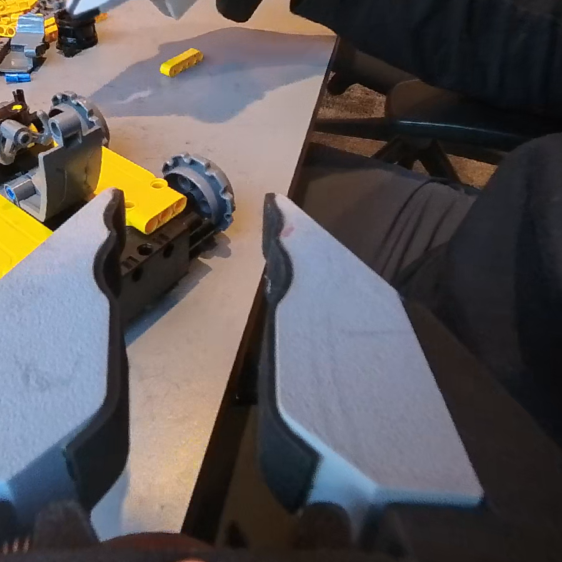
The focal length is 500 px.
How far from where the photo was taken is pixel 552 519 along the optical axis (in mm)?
69

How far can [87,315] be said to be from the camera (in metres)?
0.085

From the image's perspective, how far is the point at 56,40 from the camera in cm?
35.1

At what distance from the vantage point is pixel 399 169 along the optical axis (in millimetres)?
435

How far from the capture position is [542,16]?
34.3cm

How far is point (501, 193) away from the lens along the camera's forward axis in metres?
0.232

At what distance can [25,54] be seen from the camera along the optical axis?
30.6cm

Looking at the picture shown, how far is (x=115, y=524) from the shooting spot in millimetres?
144
